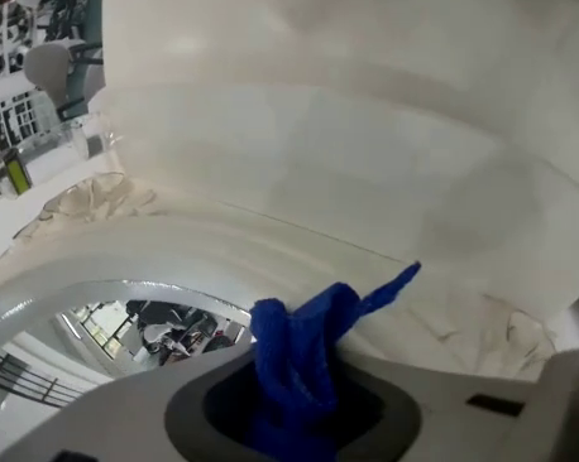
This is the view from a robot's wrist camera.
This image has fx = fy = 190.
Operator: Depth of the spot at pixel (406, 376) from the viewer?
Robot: The spot at pixel (406, 376) appears at a camera distance of 5.6 centimetres.
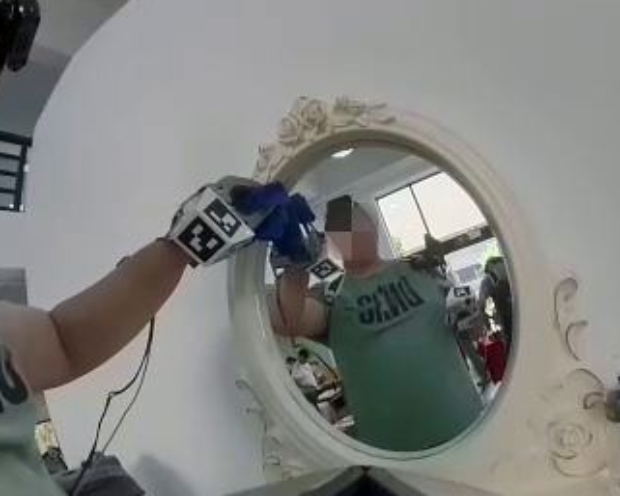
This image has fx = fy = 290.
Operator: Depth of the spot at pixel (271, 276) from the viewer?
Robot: The spot at pixel (271, 276) appears at a camera distance of 57.8 centimetres.
